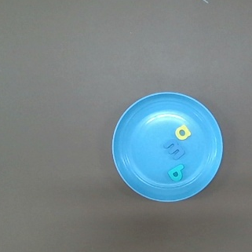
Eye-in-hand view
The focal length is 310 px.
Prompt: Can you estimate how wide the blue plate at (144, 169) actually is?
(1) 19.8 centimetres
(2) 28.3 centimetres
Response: (1)

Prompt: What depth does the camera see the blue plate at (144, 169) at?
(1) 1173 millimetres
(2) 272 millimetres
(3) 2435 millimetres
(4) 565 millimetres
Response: (4)

